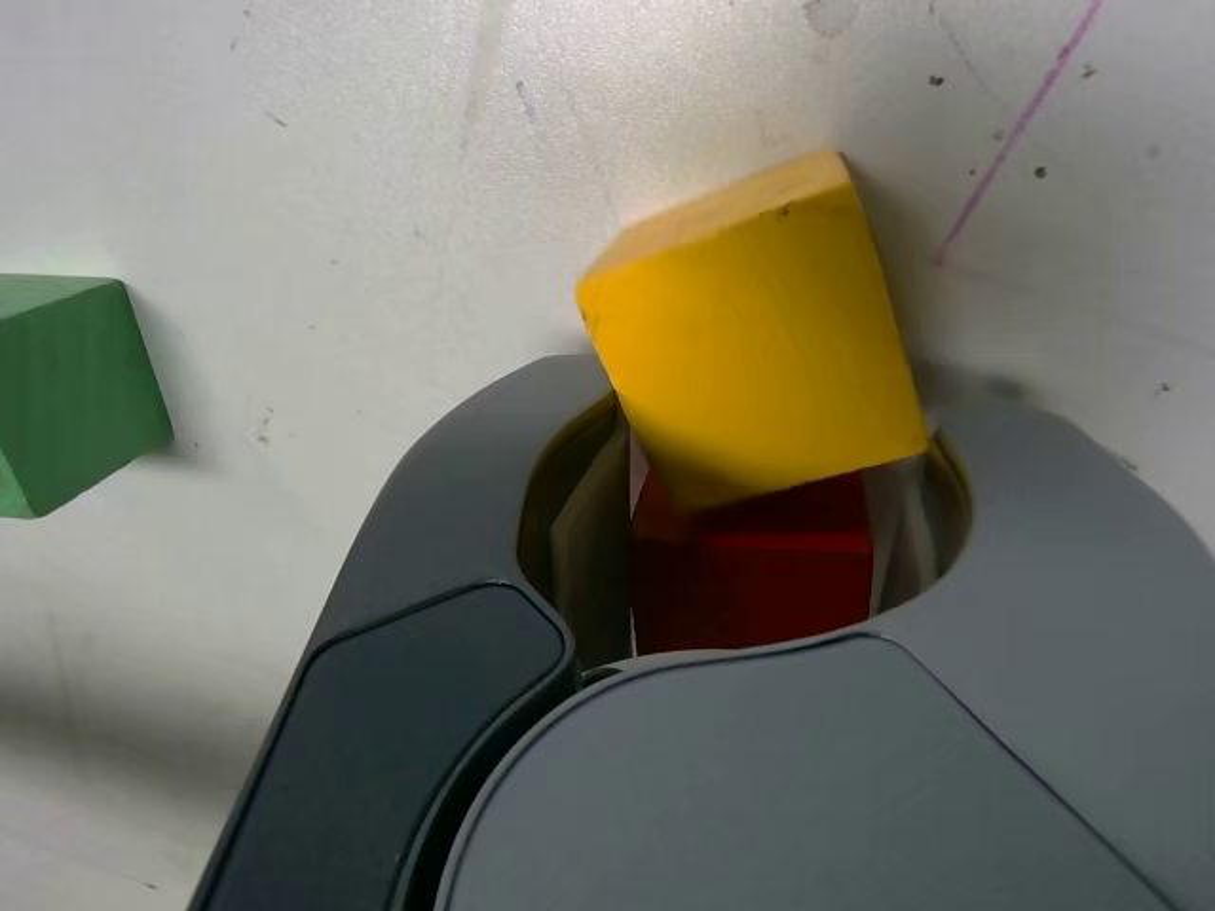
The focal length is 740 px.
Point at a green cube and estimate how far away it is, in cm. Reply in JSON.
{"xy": [82, 407], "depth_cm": 16.3}
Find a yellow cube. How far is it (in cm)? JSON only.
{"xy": [741, 321], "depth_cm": 9.7}
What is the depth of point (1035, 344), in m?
0.131
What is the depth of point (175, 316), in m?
0.169
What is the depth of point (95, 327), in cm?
16.4
